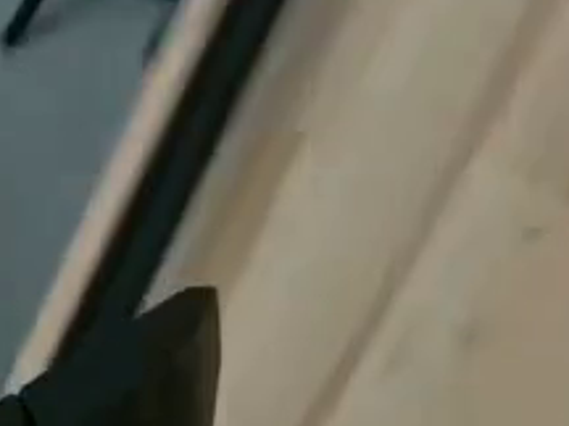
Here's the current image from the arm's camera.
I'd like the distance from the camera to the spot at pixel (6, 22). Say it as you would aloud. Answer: One thousand five hundred four millimetres
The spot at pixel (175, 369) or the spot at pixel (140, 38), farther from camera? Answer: The spot at pixel (140, 38)
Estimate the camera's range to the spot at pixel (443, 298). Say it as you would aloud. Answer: Three hundred twenty-seven millimetres
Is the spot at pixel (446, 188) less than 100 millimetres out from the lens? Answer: No
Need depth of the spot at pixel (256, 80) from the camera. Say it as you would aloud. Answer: Three hundred fifty-eight millimetres
